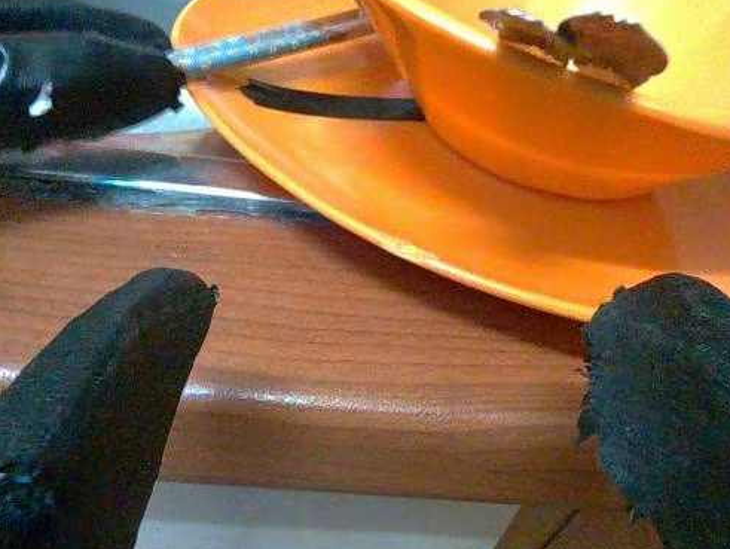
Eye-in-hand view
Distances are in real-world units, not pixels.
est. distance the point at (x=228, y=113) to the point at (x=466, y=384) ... 4.0 inches
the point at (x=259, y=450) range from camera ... 5.2 inches
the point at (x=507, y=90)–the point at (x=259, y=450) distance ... 3.8 inches
